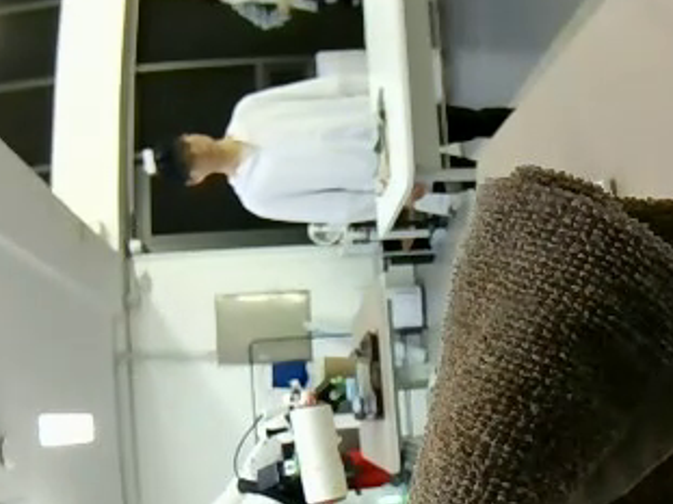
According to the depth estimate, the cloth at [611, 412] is 0.11 metres from the camera.
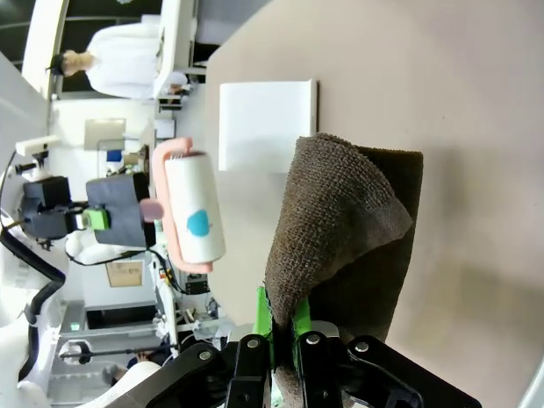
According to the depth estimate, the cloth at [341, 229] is 0.12 metres from the camera.
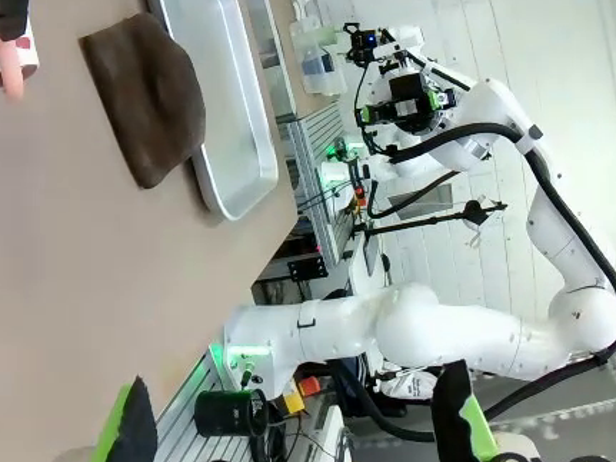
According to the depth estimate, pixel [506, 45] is 3.21 metres from the camera.
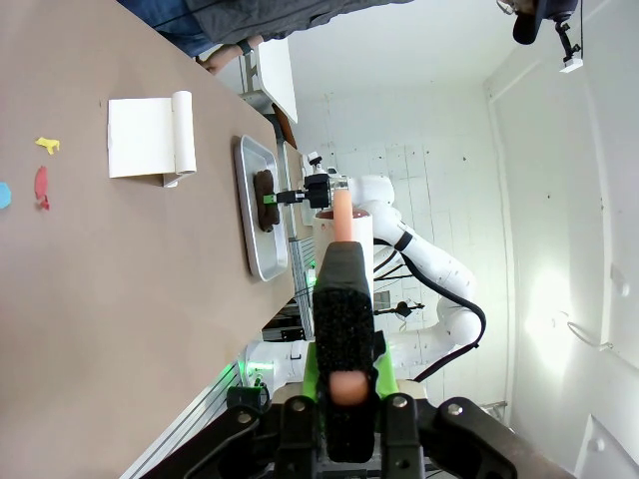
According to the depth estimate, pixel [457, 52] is 2.71 metres from the camera.
